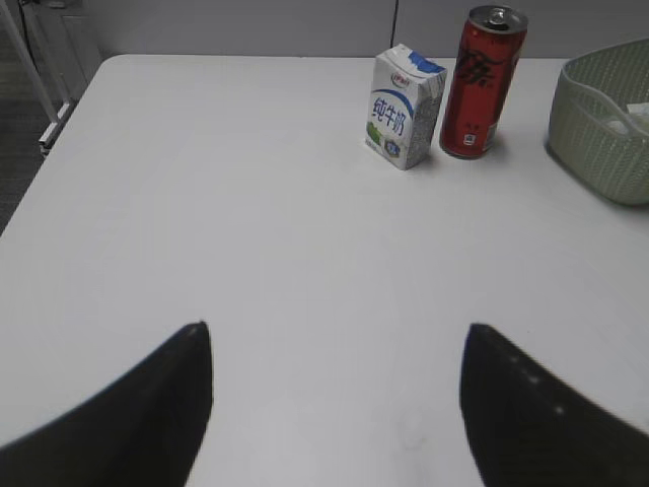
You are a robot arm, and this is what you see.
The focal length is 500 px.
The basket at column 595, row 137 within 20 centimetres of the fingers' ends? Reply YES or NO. NO
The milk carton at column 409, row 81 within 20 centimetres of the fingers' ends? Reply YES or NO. NO
